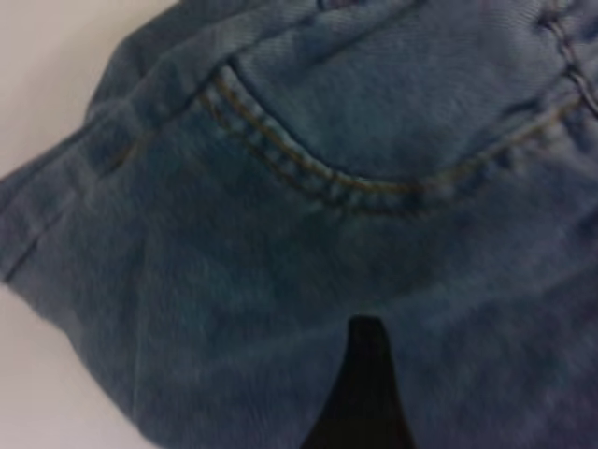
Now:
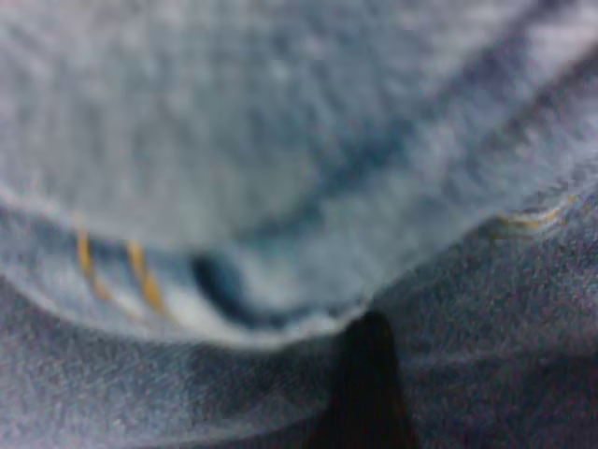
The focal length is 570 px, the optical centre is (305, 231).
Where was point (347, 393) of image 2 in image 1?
on the gripper
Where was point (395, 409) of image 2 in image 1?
on the gripper
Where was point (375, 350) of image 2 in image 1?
on the gripper
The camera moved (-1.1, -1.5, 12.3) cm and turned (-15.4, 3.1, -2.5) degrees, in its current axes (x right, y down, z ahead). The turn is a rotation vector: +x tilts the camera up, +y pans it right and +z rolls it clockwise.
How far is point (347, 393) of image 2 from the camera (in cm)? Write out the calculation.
In image 1: it moves with the camera, so can't triangulate
Estimated depth ≈ 9.4 cm
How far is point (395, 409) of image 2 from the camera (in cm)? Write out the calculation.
In image 1: it moves with the camera, so can't triangulate
Estimated depth ≈ 9.0 cm
